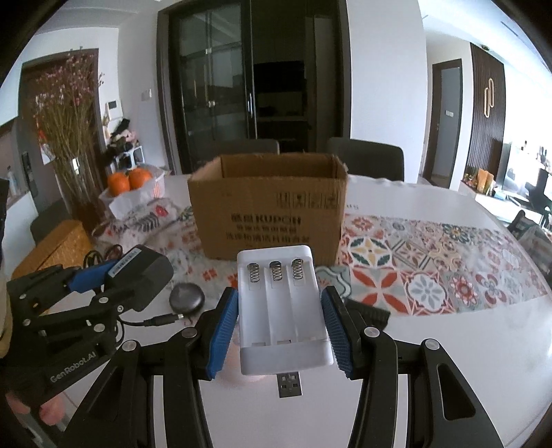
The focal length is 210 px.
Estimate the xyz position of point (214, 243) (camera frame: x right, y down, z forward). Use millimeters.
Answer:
(-108, 10, 342)

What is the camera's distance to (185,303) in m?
0.260

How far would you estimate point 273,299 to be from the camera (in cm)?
11.8

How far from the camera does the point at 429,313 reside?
247mm

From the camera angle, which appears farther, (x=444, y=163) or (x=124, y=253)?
(x=444, y=163)

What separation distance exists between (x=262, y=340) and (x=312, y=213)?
20.9 cm

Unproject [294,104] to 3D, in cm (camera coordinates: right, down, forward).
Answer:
(12.6, -113.4, 155.4)

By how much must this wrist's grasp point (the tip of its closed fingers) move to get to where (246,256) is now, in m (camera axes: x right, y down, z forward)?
(-0.021, -0.024, 0.001)

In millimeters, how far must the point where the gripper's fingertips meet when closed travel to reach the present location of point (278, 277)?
13

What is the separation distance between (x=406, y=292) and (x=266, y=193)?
263mm

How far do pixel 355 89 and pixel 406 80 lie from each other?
422 mm

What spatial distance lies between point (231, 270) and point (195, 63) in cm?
187.0

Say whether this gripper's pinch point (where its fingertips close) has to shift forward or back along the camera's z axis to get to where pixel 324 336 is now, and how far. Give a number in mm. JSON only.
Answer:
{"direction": "back", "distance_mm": 27}

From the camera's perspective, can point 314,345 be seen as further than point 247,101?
No

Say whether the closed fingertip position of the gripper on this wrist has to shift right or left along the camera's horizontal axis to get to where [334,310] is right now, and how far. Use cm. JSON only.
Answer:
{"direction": "right", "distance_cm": 2.5}

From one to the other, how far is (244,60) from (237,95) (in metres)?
0.312

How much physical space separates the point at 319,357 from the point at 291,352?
0.048 feet

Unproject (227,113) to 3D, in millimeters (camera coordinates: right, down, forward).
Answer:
(-428, -1014, 1498)

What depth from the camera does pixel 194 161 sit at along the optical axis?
70.95 inches

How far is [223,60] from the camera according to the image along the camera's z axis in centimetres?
121.7

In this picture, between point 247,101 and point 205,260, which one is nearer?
point 205,260

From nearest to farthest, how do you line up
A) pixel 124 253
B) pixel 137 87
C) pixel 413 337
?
pixel 413 337
pixel 124 253
pixel 137 87

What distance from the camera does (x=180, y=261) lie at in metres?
0.369

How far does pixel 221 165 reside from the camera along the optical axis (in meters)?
0.403

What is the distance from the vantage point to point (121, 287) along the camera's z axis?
0.112 metres

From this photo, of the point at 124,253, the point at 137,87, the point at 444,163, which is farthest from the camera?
the point at 444,163

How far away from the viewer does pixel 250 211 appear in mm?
295
